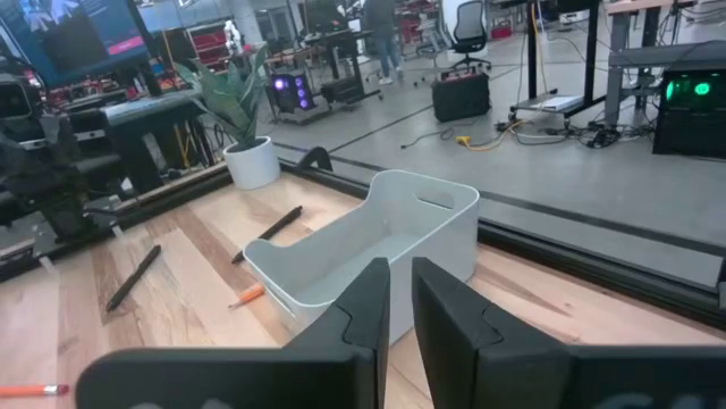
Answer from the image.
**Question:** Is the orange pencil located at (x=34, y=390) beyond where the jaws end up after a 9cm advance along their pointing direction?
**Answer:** Yep.

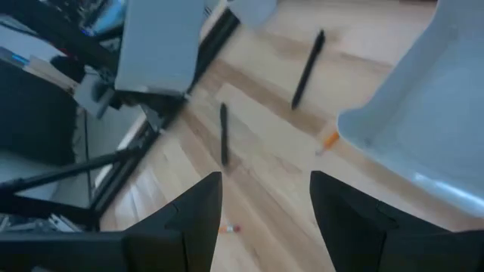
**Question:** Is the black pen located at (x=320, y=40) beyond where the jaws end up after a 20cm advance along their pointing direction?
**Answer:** Yep.

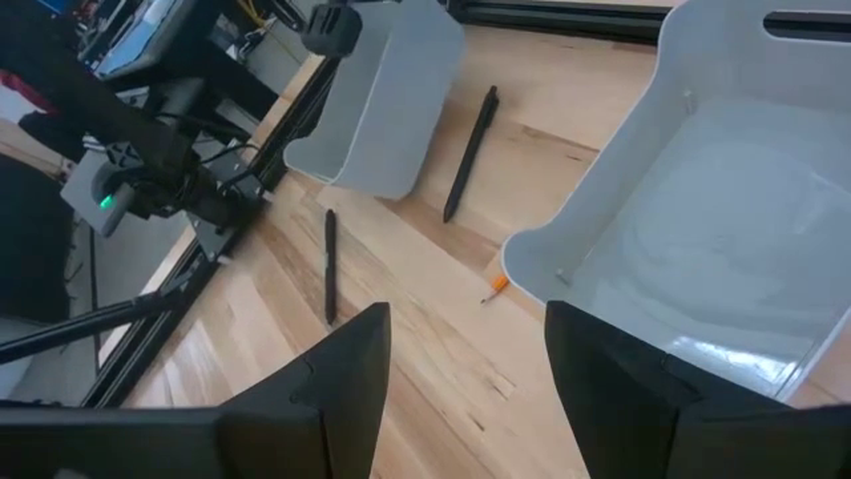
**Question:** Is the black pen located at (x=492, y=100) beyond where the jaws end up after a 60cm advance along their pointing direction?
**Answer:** Nope.

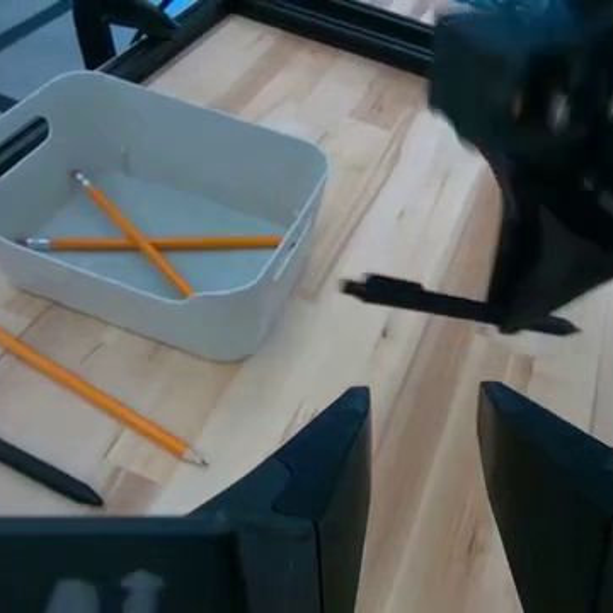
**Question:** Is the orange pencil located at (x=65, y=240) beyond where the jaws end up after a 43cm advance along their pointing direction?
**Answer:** Nope.

